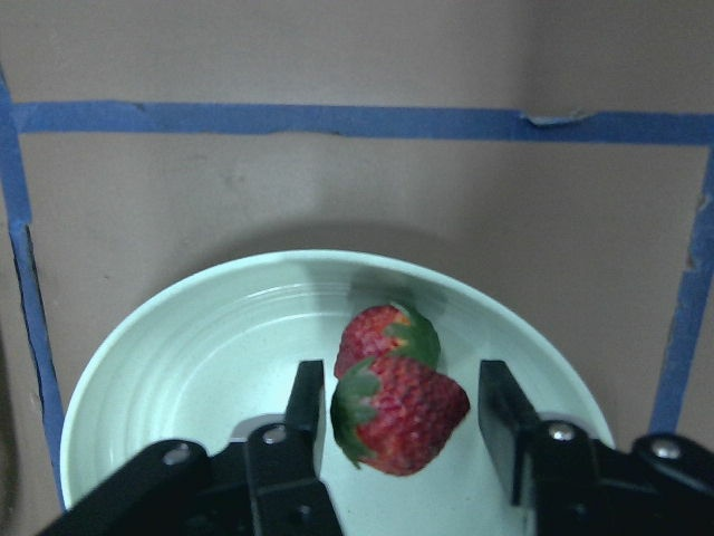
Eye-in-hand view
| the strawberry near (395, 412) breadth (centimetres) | 3.3 |
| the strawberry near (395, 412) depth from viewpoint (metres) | 0.138 |
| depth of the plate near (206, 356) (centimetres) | 18.8 |
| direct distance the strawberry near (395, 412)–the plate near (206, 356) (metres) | 0.082 |
